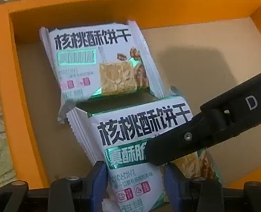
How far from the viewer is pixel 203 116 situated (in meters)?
0.118

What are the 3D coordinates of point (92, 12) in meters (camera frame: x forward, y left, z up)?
(0.233, 0.038, 0.093)

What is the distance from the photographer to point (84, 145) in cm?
16.1

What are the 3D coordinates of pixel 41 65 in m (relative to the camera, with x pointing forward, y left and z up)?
(0.230, 0.086, 0.039)

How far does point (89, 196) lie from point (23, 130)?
0.081 m

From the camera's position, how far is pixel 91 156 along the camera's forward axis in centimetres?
15.9

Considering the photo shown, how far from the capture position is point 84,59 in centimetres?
21.1

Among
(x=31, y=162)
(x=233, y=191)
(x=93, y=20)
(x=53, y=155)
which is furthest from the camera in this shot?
(x=93, y=20)

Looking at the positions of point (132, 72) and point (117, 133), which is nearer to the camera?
point (117, 133)

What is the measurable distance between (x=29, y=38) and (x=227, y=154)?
0.236 metres

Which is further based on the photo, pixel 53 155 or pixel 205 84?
pixel 205 84

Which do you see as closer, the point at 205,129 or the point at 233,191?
the point at 233,191

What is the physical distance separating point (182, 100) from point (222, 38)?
0.574 ft

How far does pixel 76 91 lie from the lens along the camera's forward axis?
0.199 metres

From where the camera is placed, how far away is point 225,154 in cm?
24.6

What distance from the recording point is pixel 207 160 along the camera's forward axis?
0.552 ft

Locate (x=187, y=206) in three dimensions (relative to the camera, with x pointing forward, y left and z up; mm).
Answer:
(95, -23, -41)

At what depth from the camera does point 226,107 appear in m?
0.105

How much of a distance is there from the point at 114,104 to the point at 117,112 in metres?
0.052

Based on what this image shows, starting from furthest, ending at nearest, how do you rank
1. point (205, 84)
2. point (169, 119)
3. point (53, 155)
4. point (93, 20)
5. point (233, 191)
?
point (205, 84) → point (93, 20) → point (53, 155) → point (169, 119) → point (233, 191)

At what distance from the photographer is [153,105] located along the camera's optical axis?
17.5cm

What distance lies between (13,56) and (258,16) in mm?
348

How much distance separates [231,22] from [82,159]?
284 millimetres
